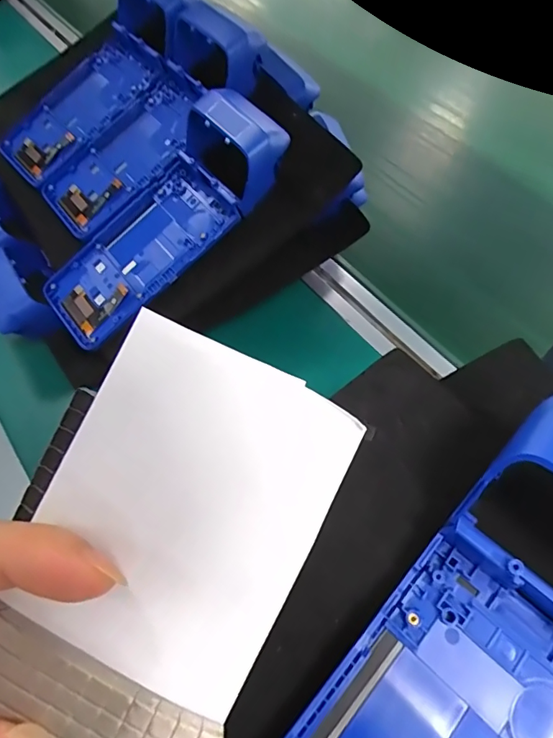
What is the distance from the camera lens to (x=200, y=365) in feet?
0.508

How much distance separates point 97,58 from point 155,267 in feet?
0.805

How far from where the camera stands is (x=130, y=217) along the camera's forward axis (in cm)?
40.5

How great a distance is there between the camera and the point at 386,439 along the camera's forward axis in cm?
21.2

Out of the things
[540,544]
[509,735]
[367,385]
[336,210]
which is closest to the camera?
[509,735]

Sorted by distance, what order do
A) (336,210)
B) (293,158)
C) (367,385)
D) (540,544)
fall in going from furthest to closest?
(336,210), (293,158), (367,385), (540,544)

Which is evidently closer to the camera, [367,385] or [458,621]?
[458,621]

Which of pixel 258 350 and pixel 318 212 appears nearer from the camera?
pixel 318 212

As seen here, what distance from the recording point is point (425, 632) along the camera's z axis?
0.172 metres

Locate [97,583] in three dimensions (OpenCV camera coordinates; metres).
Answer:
(-0.044, 0.053, 0.119)

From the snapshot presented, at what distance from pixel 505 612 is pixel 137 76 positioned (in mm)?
495

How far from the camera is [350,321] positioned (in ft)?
1.479

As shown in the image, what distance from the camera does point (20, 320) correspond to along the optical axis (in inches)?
15.63

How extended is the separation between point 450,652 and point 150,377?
138 millimetres

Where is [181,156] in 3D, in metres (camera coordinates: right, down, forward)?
(-0.079, -0.177, 0.394)

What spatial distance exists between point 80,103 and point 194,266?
22.1cm

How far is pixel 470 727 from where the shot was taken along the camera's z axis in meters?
0.160

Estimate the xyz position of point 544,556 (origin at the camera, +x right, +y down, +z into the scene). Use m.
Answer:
(0.102, 0.071, 0.188)

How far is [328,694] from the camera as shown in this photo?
0.167m

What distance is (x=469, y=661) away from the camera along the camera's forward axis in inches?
6.61

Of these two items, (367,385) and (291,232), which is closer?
(367,385)

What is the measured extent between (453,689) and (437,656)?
0.010 meters
